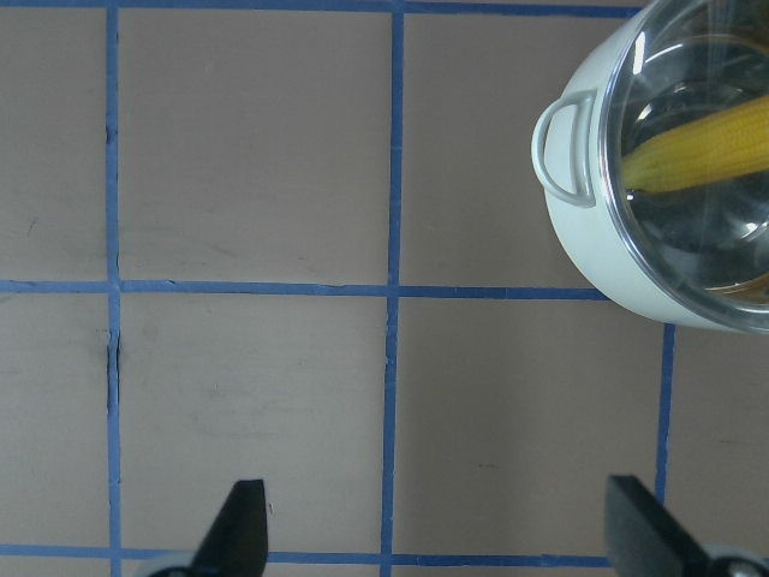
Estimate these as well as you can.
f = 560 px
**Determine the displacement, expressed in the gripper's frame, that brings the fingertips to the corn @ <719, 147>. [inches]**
8.4 inches to the right, 5.2 inches up, 9.2 inches forward

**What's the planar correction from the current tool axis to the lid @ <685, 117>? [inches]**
8.3 inches to the right, 6.3 inches up

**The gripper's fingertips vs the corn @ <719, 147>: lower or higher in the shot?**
lower

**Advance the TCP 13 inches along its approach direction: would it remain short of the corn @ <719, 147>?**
no

